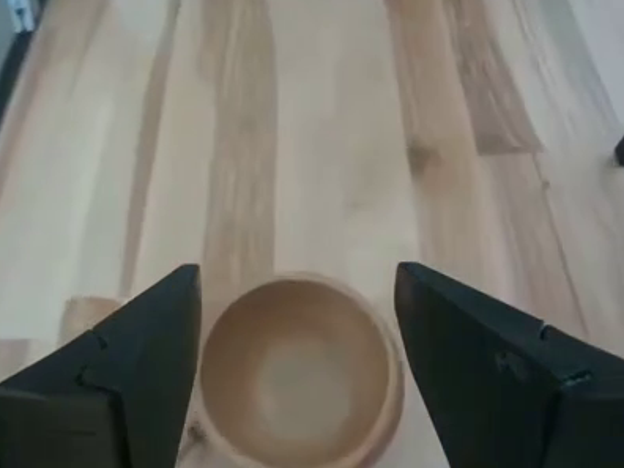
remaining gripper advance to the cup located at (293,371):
12.3 centimeters
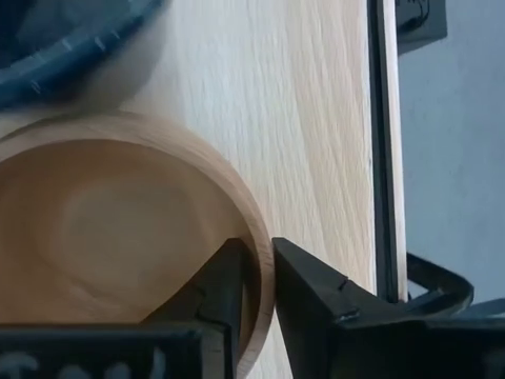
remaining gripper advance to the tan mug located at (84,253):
1.7 centimeters
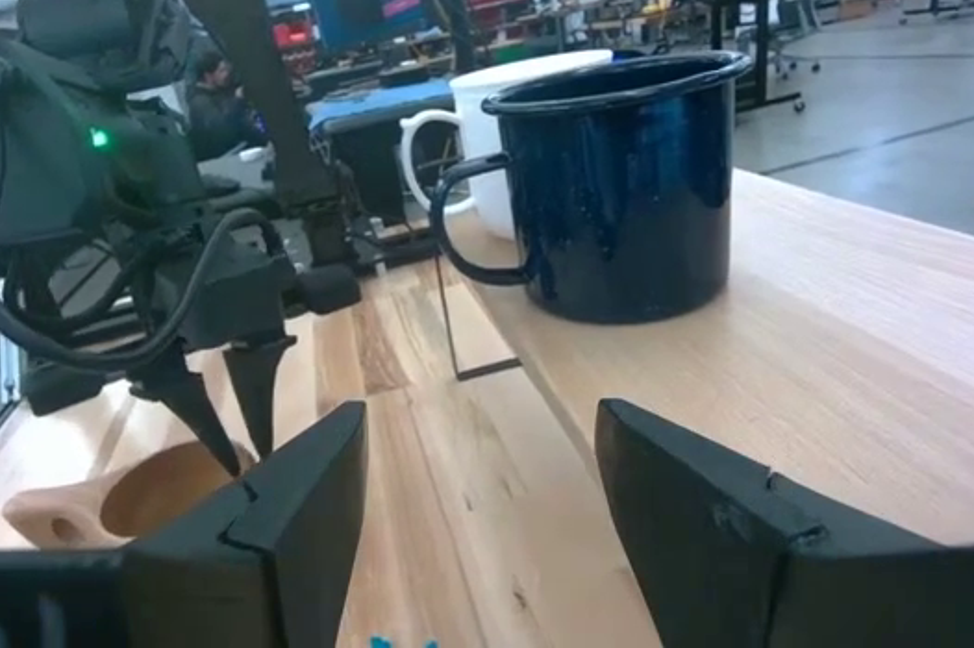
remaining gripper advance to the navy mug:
12.1 centimeters
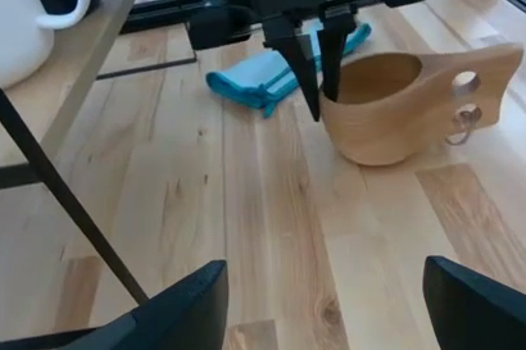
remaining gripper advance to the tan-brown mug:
22.2 centimeters
